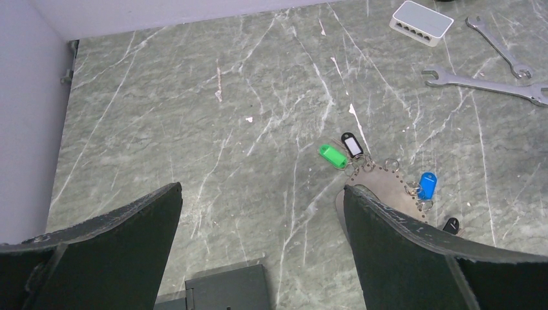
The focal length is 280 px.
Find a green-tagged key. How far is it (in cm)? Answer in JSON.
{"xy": [335, 157], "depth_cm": 43.8}
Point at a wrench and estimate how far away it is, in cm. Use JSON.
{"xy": [520, 69], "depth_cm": 50.9}
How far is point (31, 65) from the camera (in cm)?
48.2
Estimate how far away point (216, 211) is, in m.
0.41
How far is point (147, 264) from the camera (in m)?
0.11
